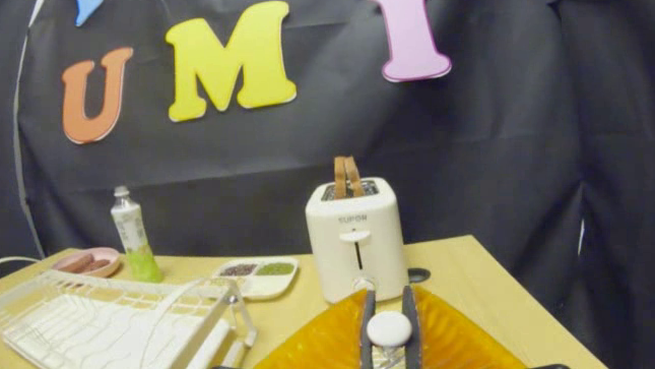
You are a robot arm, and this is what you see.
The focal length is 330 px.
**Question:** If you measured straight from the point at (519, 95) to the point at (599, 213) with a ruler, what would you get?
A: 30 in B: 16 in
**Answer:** B

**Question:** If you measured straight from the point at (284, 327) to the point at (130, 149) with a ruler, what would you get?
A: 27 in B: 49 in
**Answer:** A

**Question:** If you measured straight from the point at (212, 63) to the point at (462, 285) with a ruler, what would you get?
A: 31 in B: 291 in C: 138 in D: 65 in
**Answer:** A

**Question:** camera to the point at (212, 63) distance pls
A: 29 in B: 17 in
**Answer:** A

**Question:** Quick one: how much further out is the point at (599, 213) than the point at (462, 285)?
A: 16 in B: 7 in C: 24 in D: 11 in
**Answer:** B

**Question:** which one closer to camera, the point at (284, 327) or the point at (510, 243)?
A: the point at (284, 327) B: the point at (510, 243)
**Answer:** A

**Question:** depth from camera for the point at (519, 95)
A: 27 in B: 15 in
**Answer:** A

